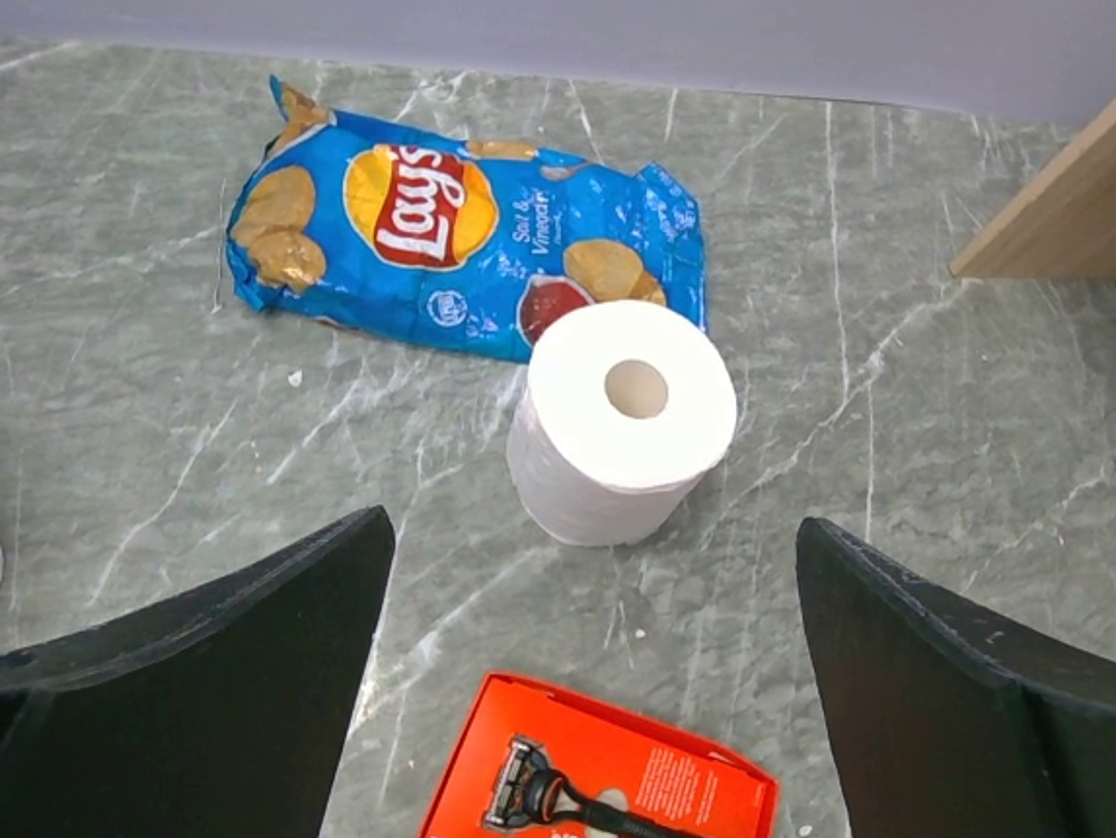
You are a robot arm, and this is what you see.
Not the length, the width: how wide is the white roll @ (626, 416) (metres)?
0.144
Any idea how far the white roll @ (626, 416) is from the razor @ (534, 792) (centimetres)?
20.0
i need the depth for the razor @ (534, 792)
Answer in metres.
0.386
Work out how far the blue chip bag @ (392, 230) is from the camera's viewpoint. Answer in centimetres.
47.5
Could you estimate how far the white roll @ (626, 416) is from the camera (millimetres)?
413
